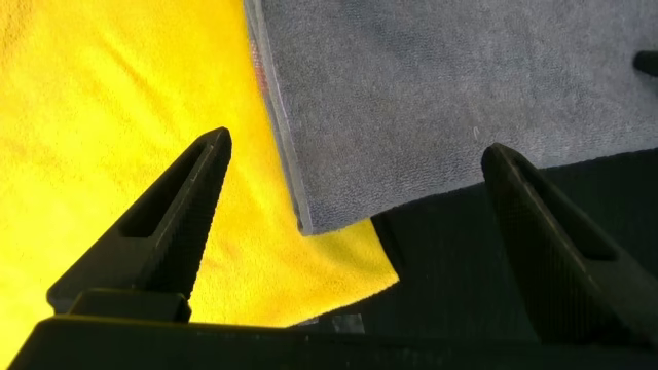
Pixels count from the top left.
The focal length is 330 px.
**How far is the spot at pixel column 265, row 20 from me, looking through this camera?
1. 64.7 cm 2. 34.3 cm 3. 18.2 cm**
3

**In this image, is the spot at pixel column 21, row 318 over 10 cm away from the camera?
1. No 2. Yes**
2

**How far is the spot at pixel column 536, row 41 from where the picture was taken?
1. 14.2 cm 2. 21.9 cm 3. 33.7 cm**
2

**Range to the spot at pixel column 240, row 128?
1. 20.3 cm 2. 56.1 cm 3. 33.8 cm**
1

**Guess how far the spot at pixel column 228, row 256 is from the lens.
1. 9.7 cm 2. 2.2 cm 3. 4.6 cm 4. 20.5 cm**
4

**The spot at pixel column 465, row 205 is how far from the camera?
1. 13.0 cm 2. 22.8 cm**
2

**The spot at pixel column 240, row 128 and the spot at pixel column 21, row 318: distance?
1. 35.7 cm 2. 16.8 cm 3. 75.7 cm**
2

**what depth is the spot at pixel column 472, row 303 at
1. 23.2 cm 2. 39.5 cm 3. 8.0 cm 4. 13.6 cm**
1

